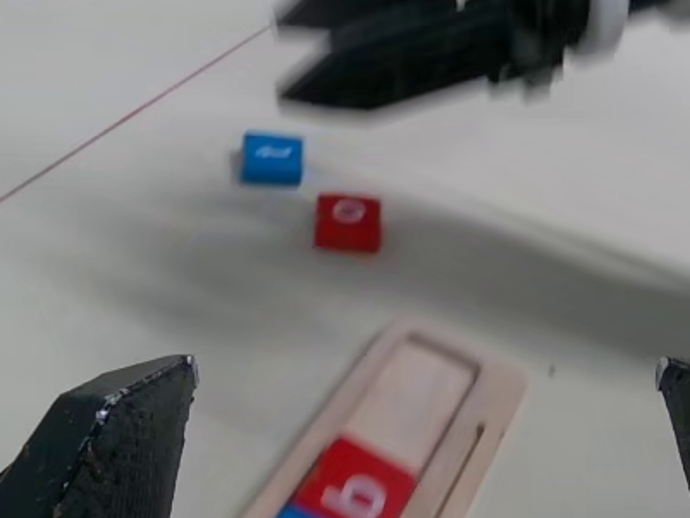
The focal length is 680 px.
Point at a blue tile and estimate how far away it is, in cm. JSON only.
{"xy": [271, 159], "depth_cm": 32.7}
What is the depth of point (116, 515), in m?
0.073
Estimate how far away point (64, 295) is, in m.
0.265
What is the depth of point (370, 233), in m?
0.309
